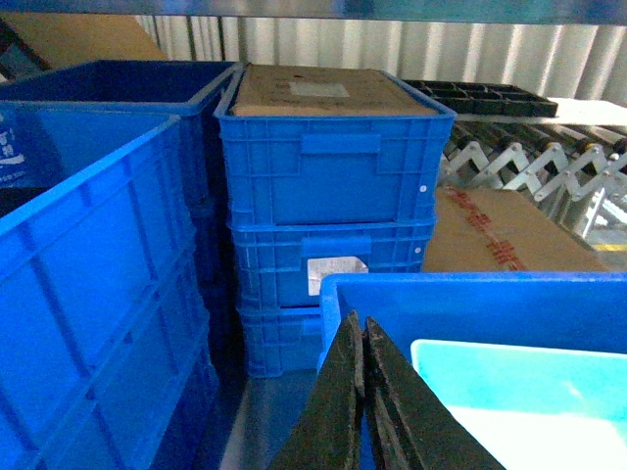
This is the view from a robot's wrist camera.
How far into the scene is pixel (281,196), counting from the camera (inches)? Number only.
22.0
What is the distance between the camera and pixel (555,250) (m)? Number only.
0.826
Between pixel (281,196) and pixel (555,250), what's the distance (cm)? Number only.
60.8
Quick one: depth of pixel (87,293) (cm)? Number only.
32.8
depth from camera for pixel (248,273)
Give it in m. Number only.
0.609
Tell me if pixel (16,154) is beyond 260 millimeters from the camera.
Yes.
